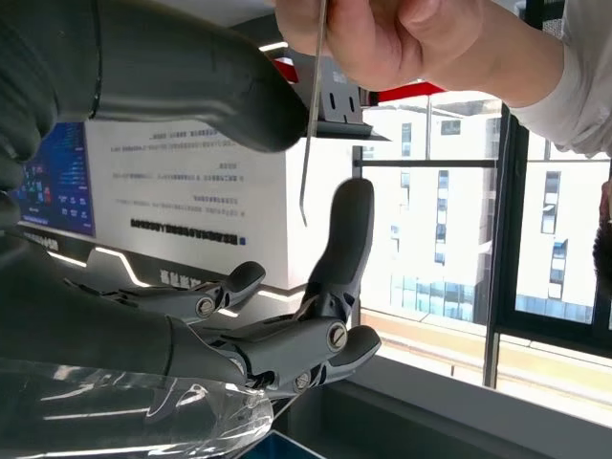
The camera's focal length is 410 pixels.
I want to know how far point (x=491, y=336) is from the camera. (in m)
3.385 meters.

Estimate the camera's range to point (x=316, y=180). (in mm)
3569 millimeters.

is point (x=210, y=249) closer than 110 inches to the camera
No.

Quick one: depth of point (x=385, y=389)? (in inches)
139.3 inches.

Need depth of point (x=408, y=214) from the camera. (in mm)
3951 millimeters.

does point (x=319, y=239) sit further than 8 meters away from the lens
No.

